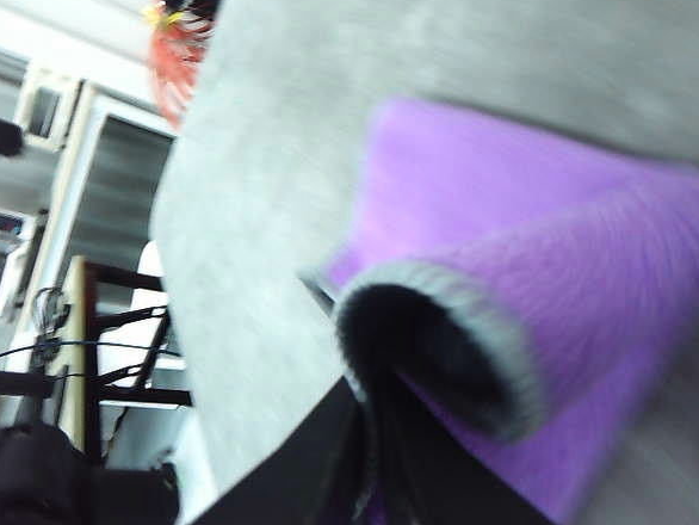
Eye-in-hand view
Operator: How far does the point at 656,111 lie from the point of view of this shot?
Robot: 159 mm
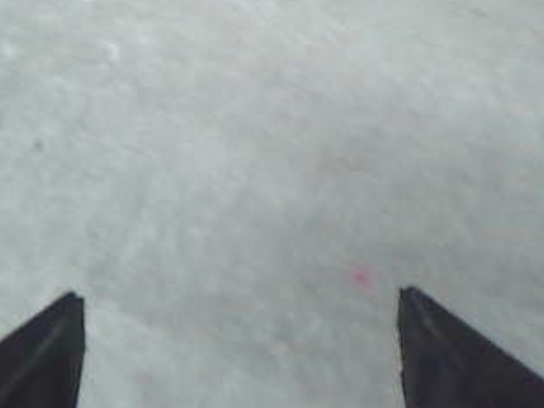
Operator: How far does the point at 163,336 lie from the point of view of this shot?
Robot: 333 mm
